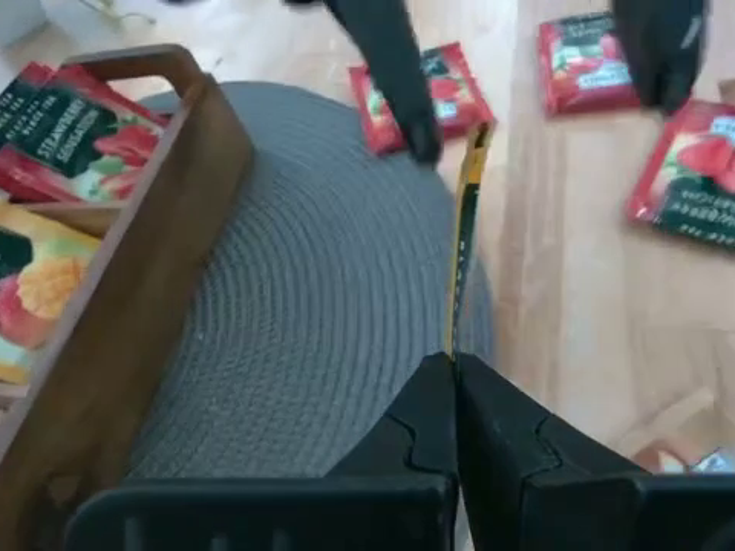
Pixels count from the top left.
From the viewpoint of this photo, the spot at (570,51) is 25.3 centimetres away.
Of the two, the spot at (642,420) and the spot at (590,178), the farther is the spot at (590,178).
The camera sees the spot at (39,120) at a depth of 21.6 centimetres.
The spot at (49,371) is at a depth of 16.3 centimetres.
From where the picture was taken, the spot at (360,375) is about 18.9 centimetres away.
